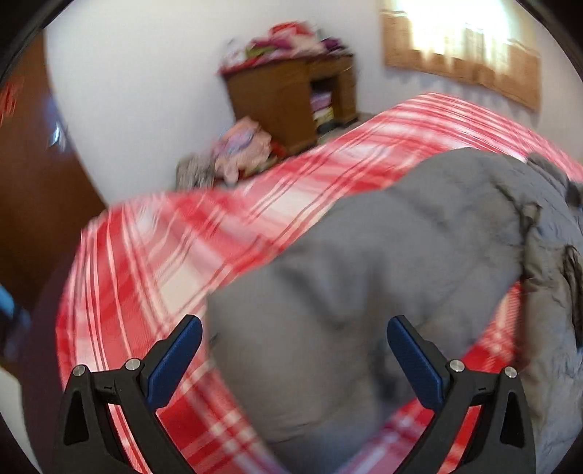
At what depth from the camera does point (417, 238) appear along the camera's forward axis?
149 millimetres

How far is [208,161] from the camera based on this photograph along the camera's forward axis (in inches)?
58.17

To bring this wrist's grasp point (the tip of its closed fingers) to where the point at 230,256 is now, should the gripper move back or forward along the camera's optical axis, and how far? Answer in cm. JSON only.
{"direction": "forward", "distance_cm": 7.1}

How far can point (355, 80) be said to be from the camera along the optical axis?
174.3 cm

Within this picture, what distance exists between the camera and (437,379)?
53mm

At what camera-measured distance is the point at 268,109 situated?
1356 mm

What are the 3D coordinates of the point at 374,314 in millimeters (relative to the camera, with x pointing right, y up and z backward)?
(47, -38, -118)

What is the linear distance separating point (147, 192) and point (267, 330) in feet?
5.57

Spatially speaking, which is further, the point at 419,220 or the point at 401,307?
the point at 419,220

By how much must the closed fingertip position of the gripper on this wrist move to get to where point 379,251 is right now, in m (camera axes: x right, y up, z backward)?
(0.055, 0.032, -0.004)

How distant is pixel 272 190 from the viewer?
0.28m

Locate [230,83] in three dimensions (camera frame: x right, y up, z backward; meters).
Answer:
(-0.482, 1.286, -1.348)

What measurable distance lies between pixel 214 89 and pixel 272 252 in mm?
1815

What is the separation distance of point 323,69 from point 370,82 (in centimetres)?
68.0

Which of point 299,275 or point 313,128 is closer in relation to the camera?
point 299,275

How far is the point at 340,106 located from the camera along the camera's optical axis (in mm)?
1791

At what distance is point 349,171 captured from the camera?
0.29 m

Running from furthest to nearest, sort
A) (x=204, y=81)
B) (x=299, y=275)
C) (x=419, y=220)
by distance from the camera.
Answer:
(x=204, y=81)
(x=419, y=220)
(x=299, y=275)

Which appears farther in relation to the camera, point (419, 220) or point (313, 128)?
point (313, 128)

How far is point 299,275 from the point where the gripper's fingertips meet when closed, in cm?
1.9

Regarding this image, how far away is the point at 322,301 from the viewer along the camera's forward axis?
127mm

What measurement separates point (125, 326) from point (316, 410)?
19.6 cm

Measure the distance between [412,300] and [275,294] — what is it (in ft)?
0.27

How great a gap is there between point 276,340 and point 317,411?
0.04 metres

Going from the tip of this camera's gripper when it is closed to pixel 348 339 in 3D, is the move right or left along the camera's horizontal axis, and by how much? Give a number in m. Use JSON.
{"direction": "right", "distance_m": 0.032}

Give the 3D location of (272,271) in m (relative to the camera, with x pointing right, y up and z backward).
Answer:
(-0.013, -0.015, -0.144)

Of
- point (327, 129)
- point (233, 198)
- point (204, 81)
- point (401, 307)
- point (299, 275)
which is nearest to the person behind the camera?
point (401, 307)
